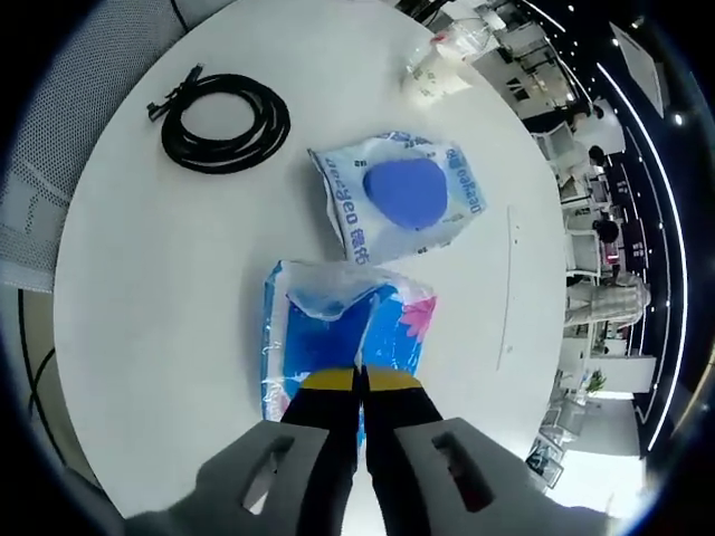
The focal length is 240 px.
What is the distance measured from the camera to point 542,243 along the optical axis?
0.471m

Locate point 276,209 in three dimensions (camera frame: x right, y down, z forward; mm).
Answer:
(-65, -41, 168)

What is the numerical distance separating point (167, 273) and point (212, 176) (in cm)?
7.8

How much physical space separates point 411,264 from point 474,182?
14.4 centimetres

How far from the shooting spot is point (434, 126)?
27.9cm

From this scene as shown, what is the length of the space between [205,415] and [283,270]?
13.5cm

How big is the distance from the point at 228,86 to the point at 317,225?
0.517 ft

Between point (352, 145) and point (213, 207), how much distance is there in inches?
5.12

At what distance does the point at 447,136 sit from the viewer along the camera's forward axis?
292mm

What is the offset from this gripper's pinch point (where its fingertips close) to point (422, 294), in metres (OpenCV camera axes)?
(0.030, -0.035, 0.027)

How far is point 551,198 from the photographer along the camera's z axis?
602 millimetres

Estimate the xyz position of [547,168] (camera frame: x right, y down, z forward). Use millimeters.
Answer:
(742, -380, 661)

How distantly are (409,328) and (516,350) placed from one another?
1.159ft

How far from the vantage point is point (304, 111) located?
18.5 centimetres

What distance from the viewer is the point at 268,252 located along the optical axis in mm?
163

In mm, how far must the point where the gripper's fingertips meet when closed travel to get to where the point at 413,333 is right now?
37

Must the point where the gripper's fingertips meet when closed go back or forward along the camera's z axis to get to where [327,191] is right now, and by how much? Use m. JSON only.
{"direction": "forward", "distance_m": 0.035}

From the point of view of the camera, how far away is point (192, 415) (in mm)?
115

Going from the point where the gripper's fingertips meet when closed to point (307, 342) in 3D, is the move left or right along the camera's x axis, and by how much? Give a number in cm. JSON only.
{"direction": "left", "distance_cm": 4.1}

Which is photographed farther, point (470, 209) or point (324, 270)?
point (470, 209)

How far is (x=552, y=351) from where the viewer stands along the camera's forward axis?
51.3cm

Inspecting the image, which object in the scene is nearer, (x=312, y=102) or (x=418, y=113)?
(x=312, y=102)

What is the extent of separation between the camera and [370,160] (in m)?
0.206

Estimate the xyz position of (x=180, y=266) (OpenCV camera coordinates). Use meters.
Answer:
(-0.126, 0.002, 0.128)

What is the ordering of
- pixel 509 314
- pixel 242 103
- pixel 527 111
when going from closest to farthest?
pixel 242 103 < pixel 509 314 < pixel 527 111

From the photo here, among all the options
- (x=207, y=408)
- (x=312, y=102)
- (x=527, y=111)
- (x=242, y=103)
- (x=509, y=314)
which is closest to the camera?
(x=207, y=408)
